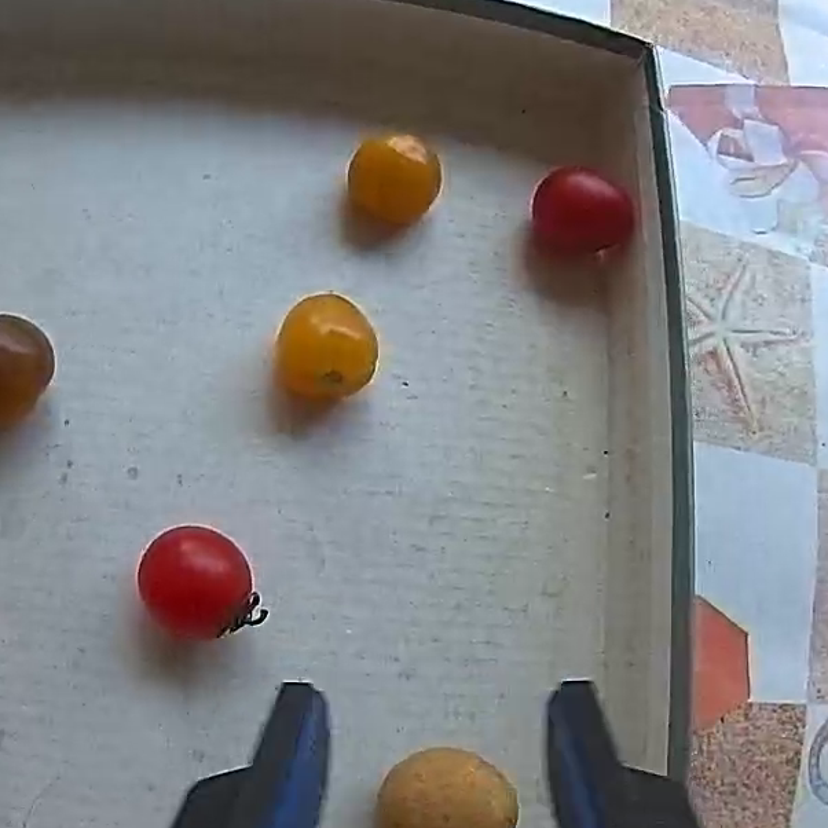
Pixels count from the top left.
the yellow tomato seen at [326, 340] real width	2.1 cm
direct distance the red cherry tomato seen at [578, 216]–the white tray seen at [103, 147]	11.7 cm
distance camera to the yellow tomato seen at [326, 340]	16.9 cm
